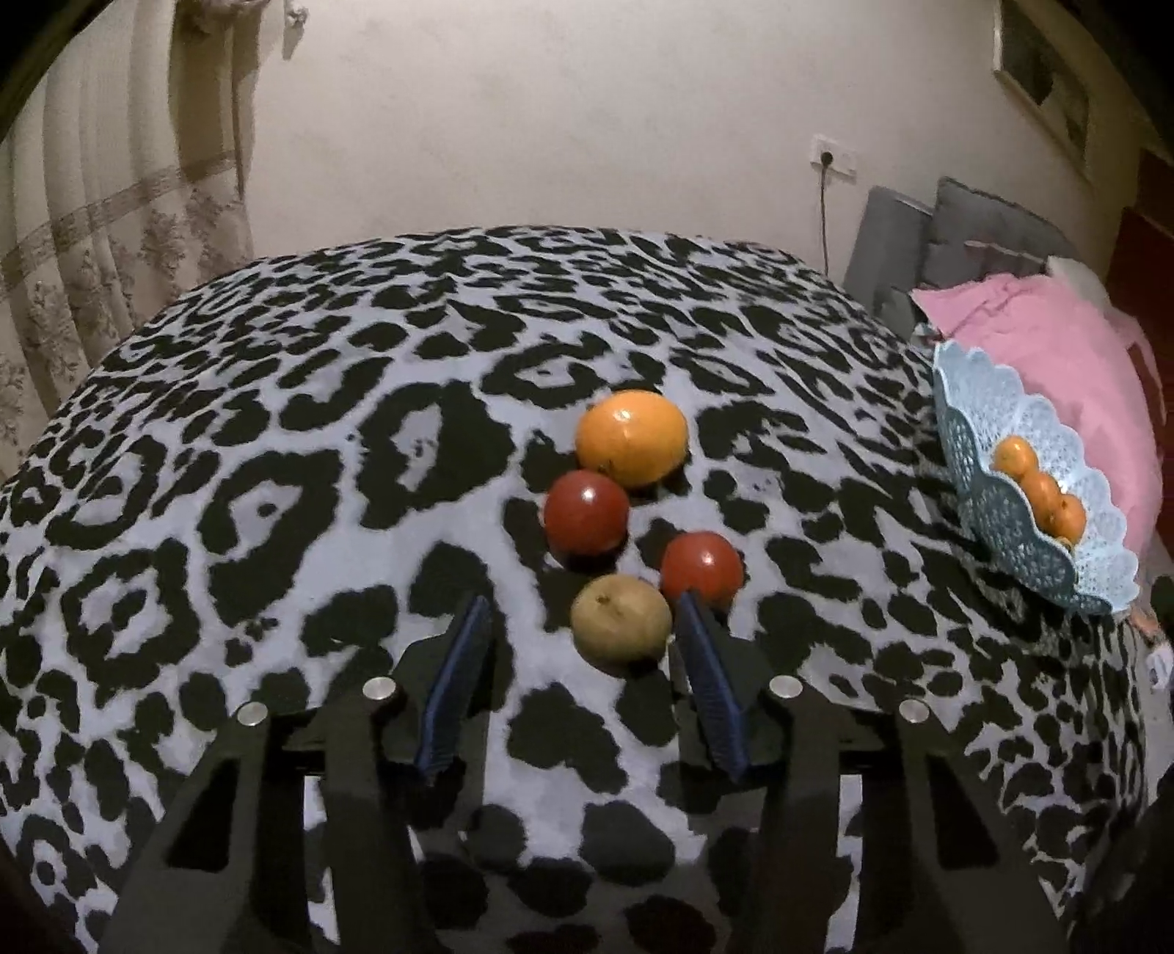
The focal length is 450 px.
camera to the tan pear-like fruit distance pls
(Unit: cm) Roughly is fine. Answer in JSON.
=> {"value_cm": 12}
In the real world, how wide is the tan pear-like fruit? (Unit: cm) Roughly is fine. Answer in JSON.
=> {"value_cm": 3}
